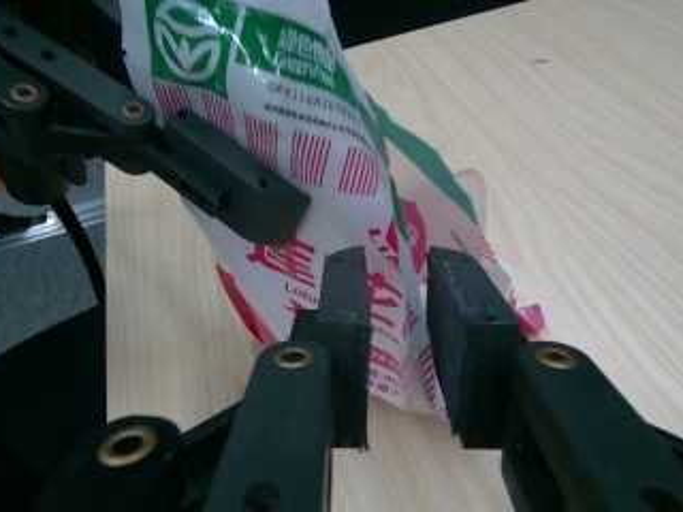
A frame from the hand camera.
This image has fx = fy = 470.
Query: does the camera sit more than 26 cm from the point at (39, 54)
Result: no
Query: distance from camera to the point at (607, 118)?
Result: 34.2 cm
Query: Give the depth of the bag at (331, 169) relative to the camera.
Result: 12.7 cm
